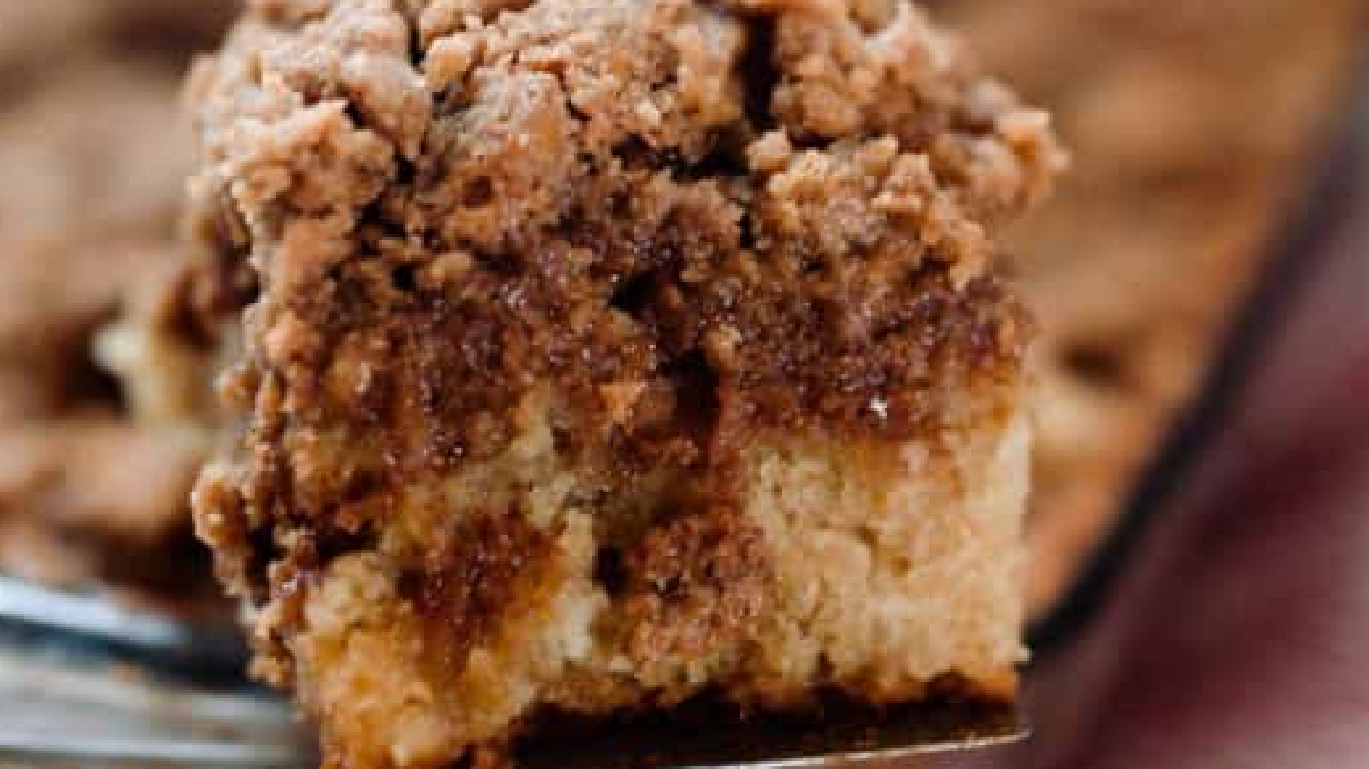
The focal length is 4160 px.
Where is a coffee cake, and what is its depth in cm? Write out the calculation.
Position in the image: (609, 330)
Edge pixels: (204, 525), (1046, 127)
Apparent size = √((1046 − 204)² + (525 − 127)²) = 931 px
Actual size ≈ 7.0 cm
Distance = focal length × actual size / apparent size = 4160 × 7.0 / 931 = 31.3 cm
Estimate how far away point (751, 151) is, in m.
0.313
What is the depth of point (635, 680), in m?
0.319
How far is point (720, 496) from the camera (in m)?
0.314
